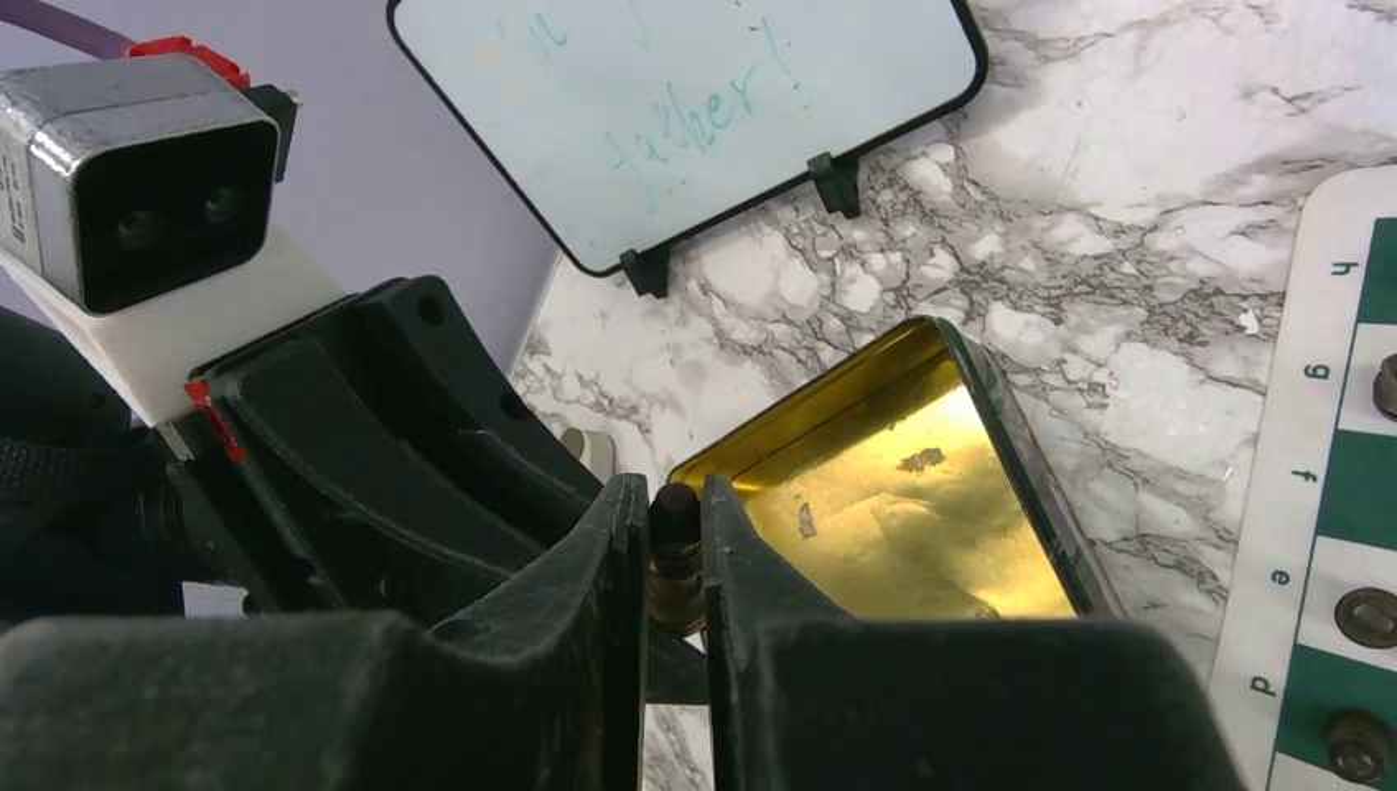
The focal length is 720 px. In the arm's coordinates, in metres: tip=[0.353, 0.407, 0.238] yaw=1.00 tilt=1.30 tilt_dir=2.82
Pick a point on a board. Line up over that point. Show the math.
Board: at (1302, 679)
Spot straight below the gripper: (1040, 564)
Offset right in the picture ≈ 0.077 m
Offset up in the picture ≈ -0.043 m
Picture right, in the arm's axes = (cos(yaw), sin(yaw)) = (cos(1.00), sin(1.00)) = (0.540, 0.841)
Picture up, in the arm's axes = (-sin(yaw), cos(yaw)) = (-0.841, 0.540)
Move = offset right * picture right + offset up * picture up = 0.077 * (0.540, 0.841) + (-0.043) * (-0.841, 0.540) = (0.078, 0.042) m
Goal = tip + move = (0.353, 0.407) + (0.078, 0.042) = (0.431, 0.449) m
Length of the move = sqrt(0.078^2 + 0.042^2) = 0.089 m
Already lined up (within 0.02 m)? 0.089 >= 0.02, so no
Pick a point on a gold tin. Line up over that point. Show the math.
Gold tin: at (895, 485)
Spot straight below the gripper: (1040, 564)
Offset right in the picture ≈ -0.061 m
Offset up in the picture ≈ 0.043 m
Picture right, in the arm's axes = (cos(yaw), sin(yaw)) = (cos(1.00), sin(1.00)) = (0.540, 0.841)
Picture up, in the arm's axes = (-sin(yaw), cos(yaw)) = (-0.841, 0.540)
Move = offset right * picture right + offset up * picture up = -0.061 * (0.540, 0.841) + 0.043 * (-0.841, 0.540) = (-0.069, -0.028) m
Goal = tip + move = (0.353, 0.407) + (-0.069, -0.028) = (0.284, 0.379) m
Length of the move = sqrt((-0.069)^2 + (-0.028)^2) = 0.074 m
Already lined up (within 0.02 m)? 0.074 >= 0.02, so no
